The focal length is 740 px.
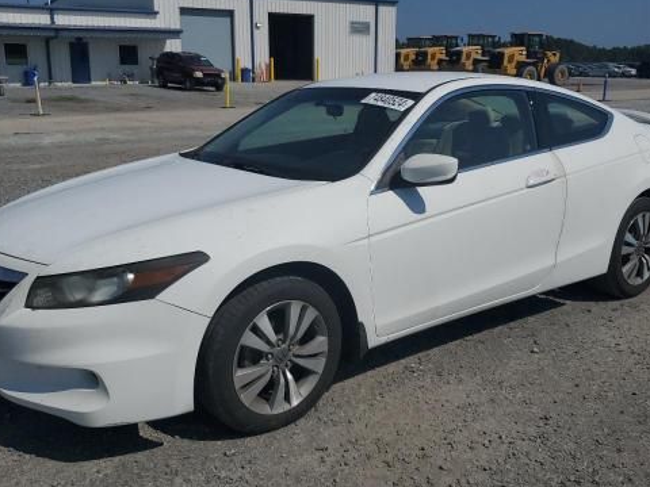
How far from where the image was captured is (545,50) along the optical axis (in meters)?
41.1

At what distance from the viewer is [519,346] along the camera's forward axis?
4360 mm

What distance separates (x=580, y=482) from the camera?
2995 mm

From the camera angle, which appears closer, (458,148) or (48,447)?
(48,447)

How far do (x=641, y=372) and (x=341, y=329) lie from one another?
1745mm

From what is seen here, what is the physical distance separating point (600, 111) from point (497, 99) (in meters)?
0.98

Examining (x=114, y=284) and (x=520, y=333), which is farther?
(x=520, y=333)

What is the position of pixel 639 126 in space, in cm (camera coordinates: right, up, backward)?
(220, 82, -514)

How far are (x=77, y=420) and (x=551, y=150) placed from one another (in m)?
3.07

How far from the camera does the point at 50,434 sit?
333cm

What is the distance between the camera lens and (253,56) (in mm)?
44553

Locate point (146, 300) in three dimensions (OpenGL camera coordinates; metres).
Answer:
(-0.71, -0.23, -2.94)

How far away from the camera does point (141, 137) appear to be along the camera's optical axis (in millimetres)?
16103

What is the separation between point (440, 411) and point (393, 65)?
159 ft

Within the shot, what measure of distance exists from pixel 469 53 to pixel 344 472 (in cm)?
3925

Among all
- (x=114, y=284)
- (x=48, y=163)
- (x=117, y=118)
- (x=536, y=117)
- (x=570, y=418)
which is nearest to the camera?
(x=114, y=284)

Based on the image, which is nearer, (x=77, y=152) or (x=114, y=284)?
(x=114, y=284)

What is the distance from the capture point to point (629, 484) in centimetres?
297

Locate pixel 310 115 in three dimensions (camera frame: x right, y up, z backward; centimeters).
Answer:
(-9, 78, -451)

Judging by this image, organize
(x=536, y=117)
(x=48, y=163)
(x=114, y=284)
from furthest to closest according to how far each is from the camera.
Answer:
(x=48, y=163)
(x=536, y=117)
(x=114, y=284)

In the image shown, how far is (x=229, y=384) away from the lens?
315 centimetres

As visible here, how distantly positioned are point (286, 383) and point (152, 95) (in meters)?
30.4

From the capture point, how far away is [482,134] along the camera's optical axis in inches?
167
